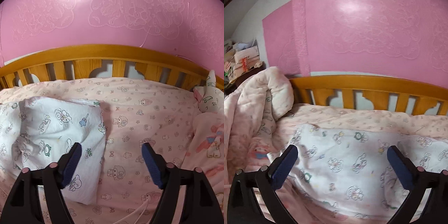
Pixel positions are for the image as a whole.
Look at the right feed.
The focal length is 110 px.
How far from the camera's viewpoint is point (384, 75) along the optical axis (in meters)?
0.405

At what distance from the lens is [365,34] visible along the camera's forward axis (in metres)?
0.337

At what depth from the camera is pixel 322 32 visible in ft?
1.256

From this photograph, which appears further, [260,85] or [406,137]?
[260,85]

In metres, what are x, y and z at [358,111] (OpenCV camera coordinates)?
(0.097, -0.004, 0.457)

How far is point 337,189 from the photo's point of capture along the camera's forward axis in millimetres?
244

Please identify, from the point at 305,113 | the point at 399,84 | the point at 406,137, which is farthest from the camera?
the point at 305,113

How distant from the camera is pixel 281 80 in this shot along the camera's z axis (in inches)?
17.46

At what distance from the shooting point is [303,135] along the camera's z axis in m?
0.394

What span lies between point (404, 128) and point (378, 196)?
10.78 inches

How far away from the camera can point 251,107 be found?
32.7cm

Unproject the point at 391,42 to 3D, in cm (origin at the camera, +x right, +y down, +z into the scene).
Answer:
(21.7, -28.2, 31.6)

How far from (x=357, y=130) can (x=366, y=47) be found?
1.106 ft

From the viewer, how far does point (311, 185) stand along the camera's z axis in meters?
0.251

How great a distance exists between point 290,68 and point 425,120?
2.739 feet

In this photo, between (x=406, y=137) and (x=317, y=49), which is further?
(x=317, y=49)

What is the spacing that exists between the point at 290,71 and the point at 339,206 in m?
0.771
